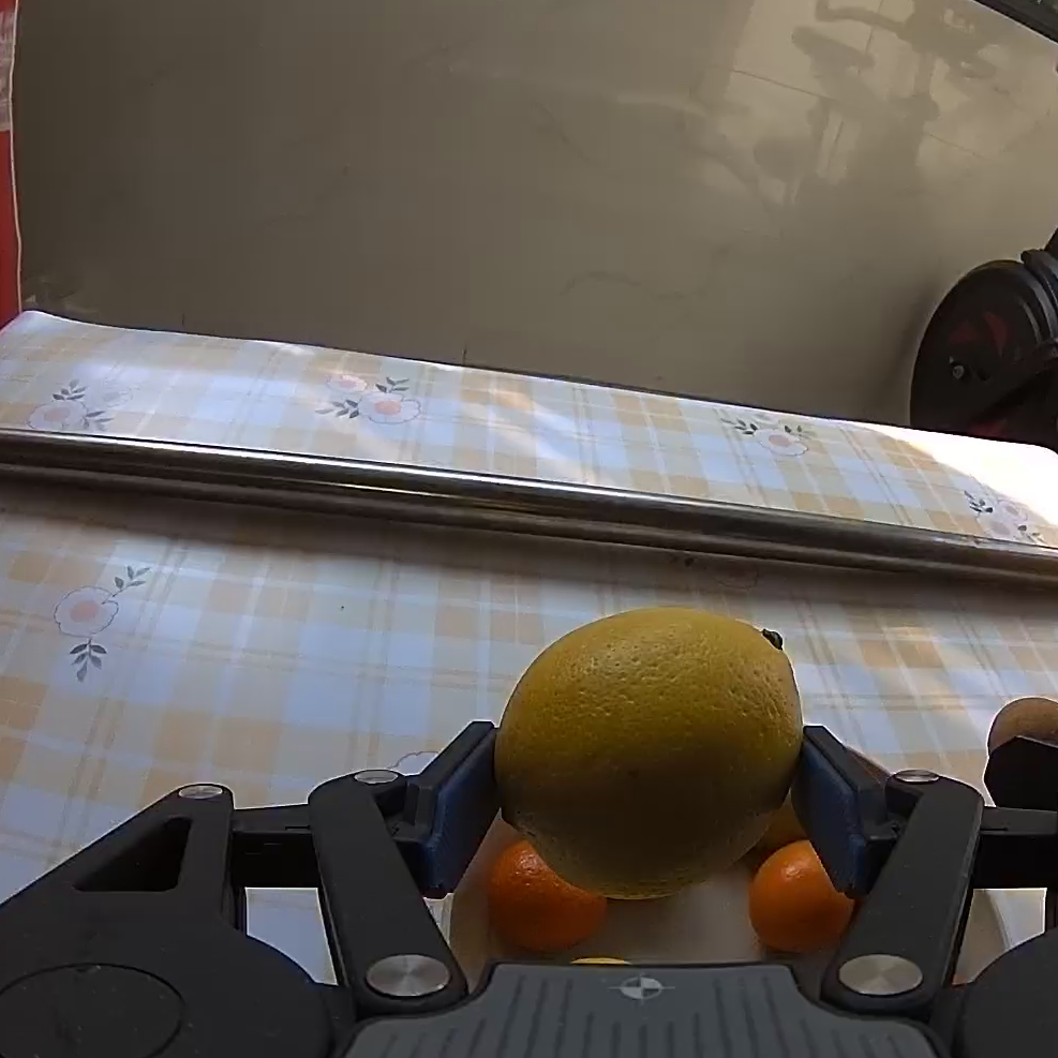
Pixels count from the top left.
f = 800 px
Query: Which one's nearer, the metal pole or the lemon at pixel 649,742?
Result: the lemon
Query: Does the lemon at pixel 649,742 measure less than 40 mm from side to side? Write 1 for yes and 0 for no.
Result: 0
